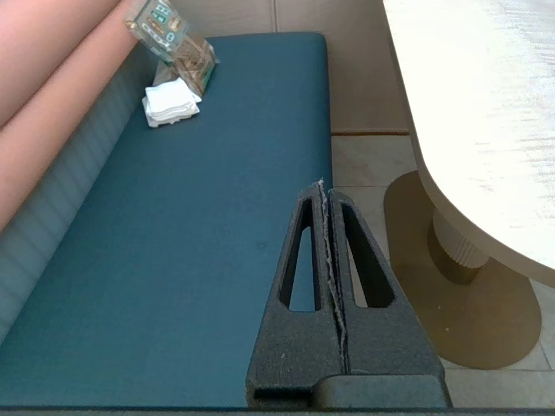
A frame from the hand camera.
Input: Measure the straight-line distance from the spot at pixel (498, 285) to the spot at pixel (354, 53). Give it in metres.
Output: ~0.999 metres
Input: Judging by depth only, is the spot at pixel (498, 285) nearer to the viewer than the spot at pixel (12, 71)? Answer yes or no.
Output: No
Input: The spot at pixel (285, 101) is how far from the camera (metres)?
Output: ~1.075 metres
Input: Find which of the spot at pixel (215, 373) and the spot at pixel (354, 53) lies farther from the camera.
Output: The spot at pixel (354, 53)
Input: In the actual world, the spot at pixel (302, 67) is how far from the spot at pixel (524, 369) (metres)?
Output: ~1.075 metres
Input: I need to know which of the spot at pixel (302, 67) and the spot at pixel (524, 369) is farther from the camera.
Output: The spot at pixel (302, 67)
